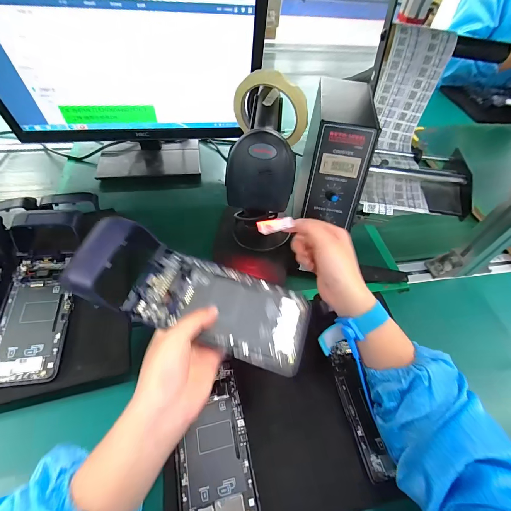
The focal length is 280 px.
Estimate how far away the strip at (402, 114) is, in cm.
40.3
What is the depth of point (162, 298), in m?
0.254
